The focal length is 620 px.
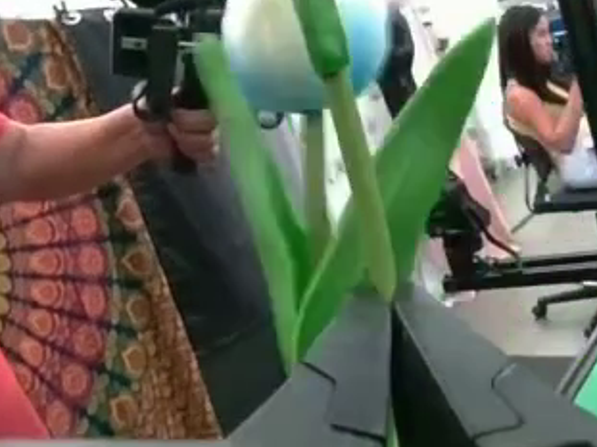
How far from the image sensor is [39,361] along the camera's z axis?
6.363ft

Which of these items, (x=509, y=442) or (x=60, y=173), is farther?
(x=60, y=173)

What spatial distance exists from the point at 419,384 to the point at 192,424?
255.2cm

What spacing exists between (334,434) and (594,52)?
79.0cm

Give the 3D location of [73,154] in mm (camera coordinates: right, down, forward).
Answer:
(-281, -87, 788)

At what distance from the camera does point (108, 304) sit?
221.6 centimetres

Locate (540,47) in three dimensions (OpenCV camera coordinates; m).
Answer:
(1.009, -0.735, 2.528)

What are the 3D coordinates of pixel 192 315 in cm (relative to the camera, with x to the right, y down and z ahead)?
(-43.5, 38.2, 260.7)

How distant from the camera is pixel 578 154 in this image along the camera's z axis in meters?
2.586

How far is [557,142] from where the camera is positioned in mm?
2590

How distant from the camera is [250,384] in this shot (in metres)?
2.860

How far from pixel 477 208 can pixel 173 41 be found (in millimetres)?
552

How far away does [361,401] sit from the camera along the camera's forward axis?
0.066m

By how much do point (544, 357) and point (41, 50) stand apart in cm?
239.6

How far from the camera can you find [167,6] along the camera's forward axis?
1.892ft

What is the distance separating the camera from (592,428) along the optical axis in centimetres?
6.0

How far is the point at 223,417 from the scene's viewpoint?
2.699 metres

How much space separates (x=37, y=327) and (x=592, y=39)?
1775 millimetres

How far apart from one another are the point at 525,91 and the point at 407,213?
2712mm
